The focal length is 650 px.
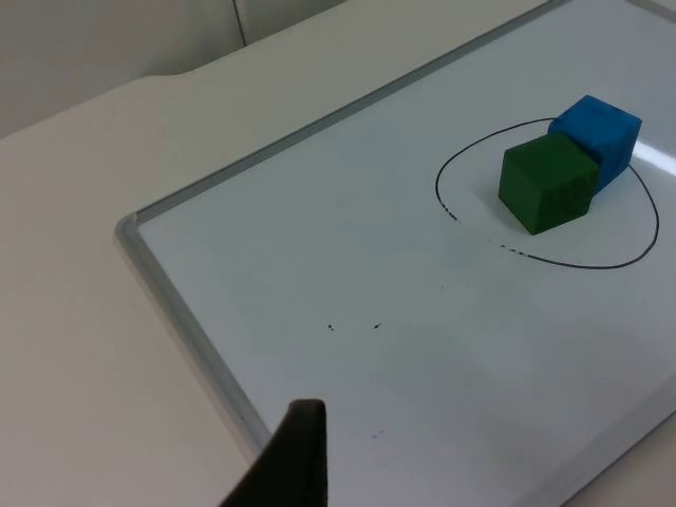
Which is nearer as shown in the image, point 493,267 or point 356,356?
point 356,356

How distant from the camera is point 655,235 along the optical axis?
19.07 inches

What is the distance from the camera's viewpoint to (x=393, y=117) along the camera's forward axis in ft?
2.01

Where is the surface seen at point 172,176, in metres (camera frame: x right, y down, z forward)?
(-0.155, -0.080, 0.592)

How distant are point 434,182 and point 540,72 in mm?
183

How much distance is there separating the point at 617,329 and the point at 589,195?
0.11m

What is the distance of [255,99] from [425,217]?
242 millimetres

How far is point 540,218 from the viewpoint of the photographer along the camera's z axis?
48.4cm

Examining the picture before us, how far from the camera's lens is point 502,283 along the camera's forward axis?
471mm

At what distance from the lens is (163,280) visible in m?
0.51

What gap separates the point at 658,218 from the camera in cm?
49.5

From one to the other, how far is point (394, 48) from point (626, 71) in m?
0.23

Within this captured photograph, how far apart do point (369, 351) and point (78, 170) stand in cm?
34.7

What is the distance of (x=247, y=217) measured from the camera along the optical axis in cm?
54.7

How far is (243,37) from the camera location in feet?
2.45

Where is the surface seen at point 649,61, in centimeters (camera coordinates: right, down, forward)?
(29.2, -19.4, 62.3)

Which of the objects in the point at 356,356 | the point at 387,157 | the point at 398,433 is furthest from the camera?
the point at 387,157

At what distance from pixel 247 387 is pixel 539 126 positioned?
346 mm

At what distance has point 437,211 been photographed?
52.6 cm

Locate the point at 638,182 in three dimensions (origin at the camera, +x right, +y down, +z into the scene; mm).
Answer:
(236, -66, 522)

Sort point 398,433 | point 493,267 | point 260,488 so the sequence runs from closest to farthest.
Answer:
point 260,488 < point 398,433 < point 493,267

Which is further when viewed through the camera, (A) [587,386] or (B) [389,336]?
(B) [389,336]

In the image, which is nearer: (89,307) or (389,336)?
(389,336)
